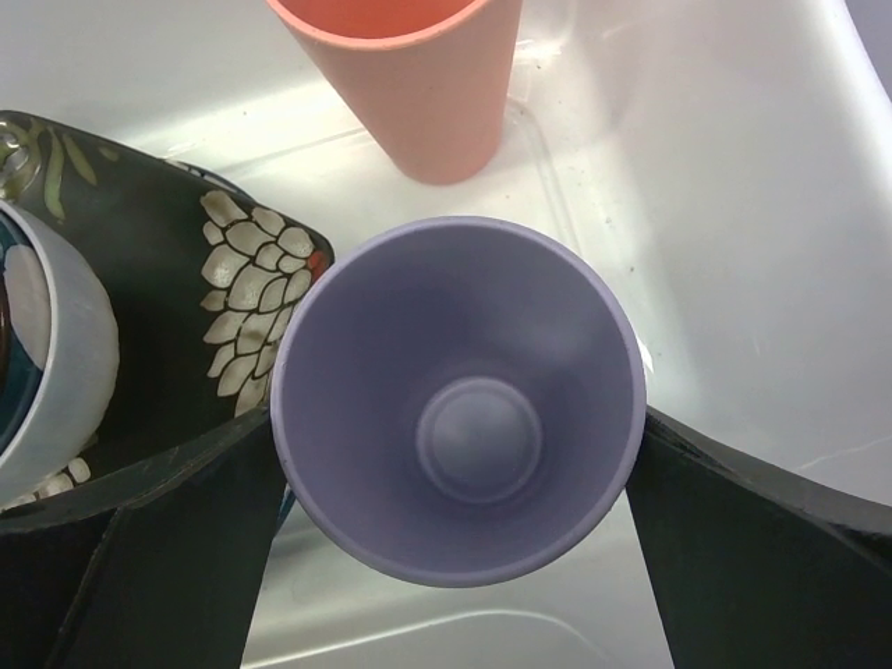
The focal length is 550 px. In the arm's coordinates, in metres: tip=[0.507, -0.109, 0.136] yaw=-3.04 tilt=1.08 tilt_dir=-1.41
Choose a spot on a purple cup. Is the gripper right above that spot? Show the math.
Purple cup: at (460, 403)
Going straight down, the gripper lands at: (466, 419)
Offset right in the picture ≈ -0.002 m
Offset up in the picture ≈ 0.005 m
Picture right, in the arm's axes = (cos(yaw), sin(yaw)) = (cos(-3.04), sin(-3.04)) = (-0.995, -0.101)
Picture up, in the arm's axes = (-sin(yaw), cos(yaw)) = (0.101, -0.995)
Move = offset right × picture right + offset up × picture up = -0.002 × (-0.995, -0.101) + 0.005 × (0.101, -0.995) = (0.002, -0.005) m
Target = tip + move = (0.507, -0.109) + (0.002, -0.005) = (0.509, -0.114) m
Length of the move = √(0.002² + (-0.005)²) = 0.005 m
Lined up (within 0.02 m)? 0.005 < 0.02, so yes
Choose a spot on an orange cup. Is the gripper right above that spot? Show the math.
Orange cup: at (420, 68)
Going straight down, the gripper lands at: (466, 419)
Offset right in the picture ≈ -0.009 m
Offset up in the picture ≈ 0.104 m
Picture right, in the arm's axes = (cos(yaw), sin(yaw)) = (cos(-3.04), sin(-3.04)) = (-0.995, -0.101)
Picture up, in the arm's axes = (-sin(yaw), cos(yaw)) = (0.101, -0.995)
Move = offset right × picture right + offset up × picture up = -0.009 × (-0.995, -0.101) + 0.104 × (0.101, -0.995) = (0.019, -0.103) m
Target = tip + move = (0.507, -0.109) + (0.019, -0.103) = (0.526, -0.212) m
Length of the move = √(0.019² + (-0.103)²) = 0.105 m
Lined up (within 0.02 m)? 0.105 ≥ 0.02, so no
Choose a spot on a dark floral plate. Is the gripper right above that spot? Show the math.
Dark floral plate: at (205, 272)
Going straight down, the gripper lands at: (466, 419)
Offset right in the picture ≈ -0.112 m
Offset up in the picture ≈ 0.063 m
Picture right, in the arm's axes = (cos(yaw), sin(yaw)) = (cos(-3.04), sin(-3.04)) = (-0.995, -0.101)
Picture up, in the arm's axes = (-sin(yaw), cos(yaw)) = (0.101, -0.995)
Move = offset right × picture right + offset up × picture up = -0.112 × (-0.995, -0.101) + 0.063 × (0.101, -0.995) = (0.118, -0.051) m
Target = tip + move = (0.507, -0.109) + (0.118, -0.051) = (0.625, -0.160) m
Length of the move = √(0.118² + (-0.051)²) = 0.129 m
Lined up (within 0.02 m)? 0.129 ≥ 0.02, so no
